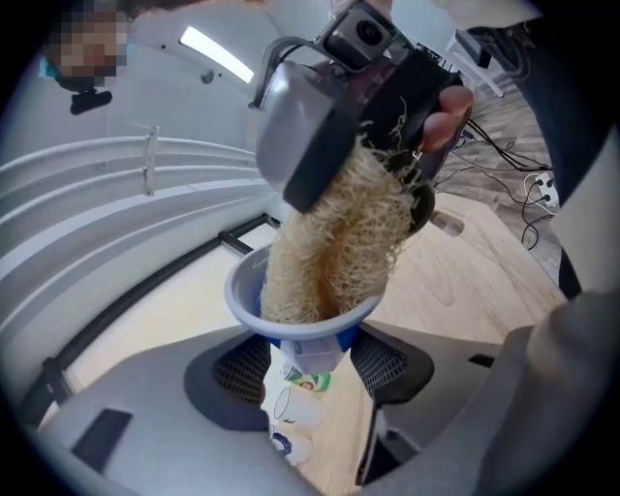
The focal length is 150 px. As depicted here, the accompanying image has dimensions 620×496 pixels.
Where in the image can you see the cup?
(302, 328)

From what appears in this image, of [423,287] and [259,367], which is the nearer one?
[259,367]

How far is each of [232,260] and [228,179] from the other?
0.848 meters

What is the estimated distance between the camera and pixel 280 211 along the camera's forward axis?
84.77 inches

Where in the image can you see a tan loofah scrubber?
(334, 247)

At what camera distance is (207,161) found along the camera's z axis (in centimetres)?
97.5

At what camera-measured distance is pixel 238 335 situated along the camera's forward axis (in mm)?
62

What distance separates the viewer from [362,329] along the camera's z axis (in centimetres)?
7.0

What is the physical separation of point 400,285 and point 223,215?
148.3 centimetres

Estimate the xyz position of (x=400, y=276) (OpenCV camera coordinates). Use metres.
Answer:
(0.202, 0.059, 0.291)

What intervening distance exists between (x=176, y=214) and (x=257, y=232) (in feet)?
3.127

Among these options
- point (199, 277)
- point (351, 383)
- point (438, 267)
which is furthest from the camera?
point (199, 277)

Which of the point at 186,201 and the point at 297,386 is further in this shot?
the point at 186,201

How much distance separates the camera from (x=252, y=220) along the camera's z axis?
187.7 cm

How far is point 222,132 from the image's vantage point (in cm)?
152.8

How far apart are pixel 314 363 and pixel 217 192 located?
168.8 centimetres

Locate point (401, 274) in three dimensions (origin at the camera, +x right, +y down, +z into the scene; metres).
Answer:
(0.205, 0.055, 0.291)

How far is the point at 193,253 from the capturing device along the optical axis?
105.2 cm

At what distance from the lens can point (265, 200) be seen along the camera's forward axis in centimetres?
200.0
